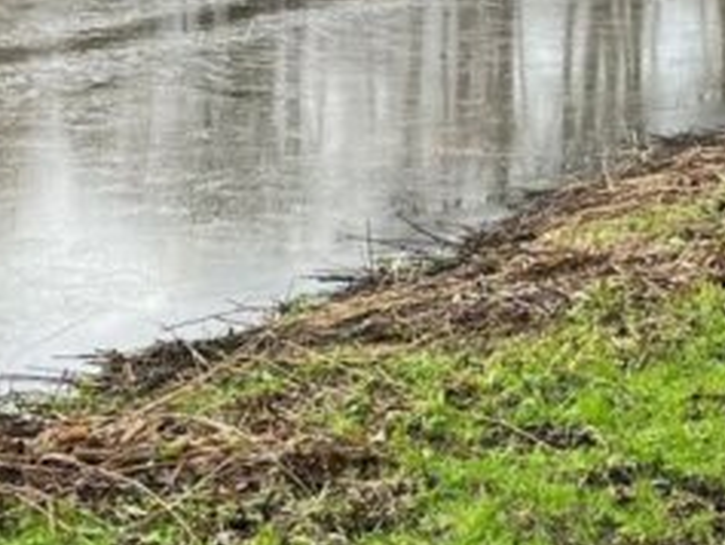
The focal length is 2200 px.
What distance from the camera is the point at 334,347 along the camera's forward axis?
8.12 meters

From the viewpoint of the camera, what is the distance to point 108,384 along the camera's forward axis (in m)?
8.09

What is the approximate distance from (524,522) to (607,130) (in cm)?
1007

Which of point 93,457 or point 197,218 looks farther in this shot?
point 197,218

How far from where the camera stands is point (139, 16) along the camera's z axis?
83.8 feet

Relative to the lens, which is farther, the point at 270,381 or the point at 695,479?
the point at 270,381

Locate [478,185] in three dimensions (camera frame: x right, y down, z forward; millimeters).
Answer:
(694, -521, 13062)

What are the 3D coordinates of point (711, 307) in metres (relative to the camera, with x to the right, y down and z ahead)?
(1.28, 0.13, 8.06)

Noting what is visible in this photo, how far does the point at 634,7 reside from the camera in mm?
26399

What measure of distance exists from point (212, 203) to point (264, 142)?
99.2 inches

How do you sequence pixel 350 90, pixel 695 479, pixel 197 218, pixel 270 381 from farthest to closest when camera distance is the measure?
pixel 350 90 → pixel 197 218 → pixel 270 381 → pixel 695 479

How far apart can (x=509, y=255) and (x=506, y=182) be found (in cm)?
313

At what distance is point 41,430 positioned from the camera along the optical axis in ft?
23.6

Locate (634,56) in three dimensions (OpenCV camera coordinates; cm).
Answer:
(256, -203, 2055)

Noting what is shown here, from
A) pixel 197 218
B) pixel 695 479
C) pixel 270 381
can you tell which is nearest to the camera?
pixel 695 479

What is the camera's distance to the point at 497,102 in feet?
56.2

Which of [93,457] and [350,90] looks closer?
[93,457]

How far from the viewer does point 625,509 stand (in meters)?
5.72

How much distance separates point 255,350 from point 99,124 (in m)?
7.95

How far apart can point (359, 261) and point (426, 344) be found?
2.75 m

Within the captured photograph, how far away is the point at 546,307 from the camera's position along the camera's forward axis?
331 inches

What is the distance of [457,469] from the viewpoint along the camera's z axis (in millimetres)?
6117

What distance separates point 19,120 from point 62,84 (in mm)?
2438
